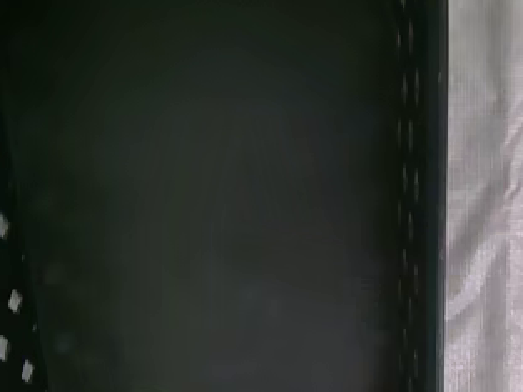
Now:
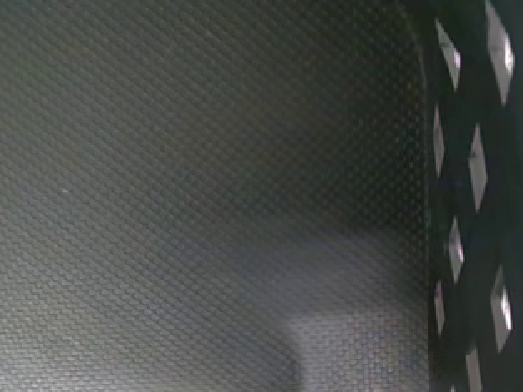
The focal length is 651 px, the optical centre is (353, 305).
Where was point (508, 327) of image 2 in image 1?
[421, 93]
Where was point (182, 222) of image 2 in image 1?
[269, 96]
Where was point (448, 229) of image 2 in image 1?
[405, 87]
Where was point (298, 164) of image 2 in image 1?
[331, 66]
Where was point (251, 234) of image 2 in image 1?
[304, 104]
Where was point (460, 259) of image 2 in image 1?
[408, 94]
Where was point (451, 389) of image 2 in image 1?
[406, 170]
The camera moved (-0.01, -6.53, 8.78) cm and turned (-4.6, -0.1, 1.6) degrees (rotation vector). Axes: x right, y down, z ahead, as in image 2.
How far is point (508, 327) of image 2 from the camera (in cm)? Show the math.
Match in image 1: (421, 93)
Lens distortion: small
Without the rotation = (421, 93) rotated by (4.6, 0.1, -1.6) degrees = (417, 32)
Parallax in y = 32 - 327 = -295 px
Pixels from centre = 32 - 305 = -273 px
Depth = (focal length · move down - pixels from centre · move ahead) / parallax = (651 · (-6.53) - (-273) · 8.78) / (-295) = (-4251.03 - (-2396.94)) / (-295) = -1854.09 / (-295) = 6.3 cm
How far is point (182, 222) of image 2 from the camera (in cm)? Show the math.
Match in image 1: (269, 96)
Lens distortion: small
Without the rotation = (269, 96) rotated by (4.6, 0.1, -1.6) degrees = (261, 39)
Parallax in y = 39 - 222 = -183 px
Pixels from centre = 39 - 305 = -266 px
Depth = (focal length · move down - pixels from centre · move ahead) / parallax = (651 · (-6.53) - (-266) · 8.78) / (-183) = (-4251.03 - (-2335.48)) / (-183) = -1915.55 / (-183) = 10.5 cm
